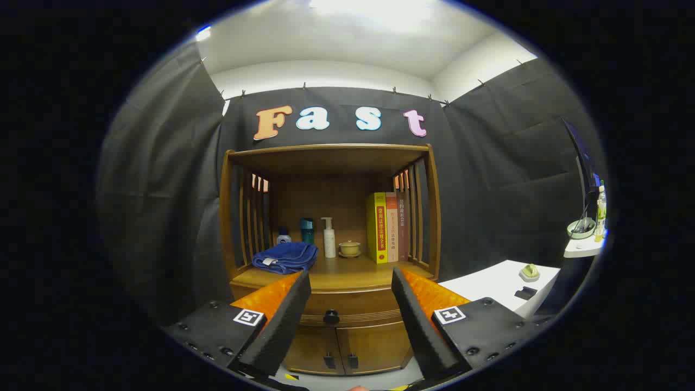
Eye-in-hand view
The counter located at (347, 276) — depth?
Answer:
50.4 cm
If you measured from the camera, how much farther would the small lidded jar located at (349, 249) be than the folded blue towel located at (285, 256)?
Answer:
17.8 cm
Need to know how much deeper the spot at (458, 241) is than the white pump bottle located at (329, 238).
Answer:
58.5 cm
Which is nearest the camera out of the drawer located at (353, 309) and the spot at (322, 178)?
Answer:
the drawer located at (353, 309)
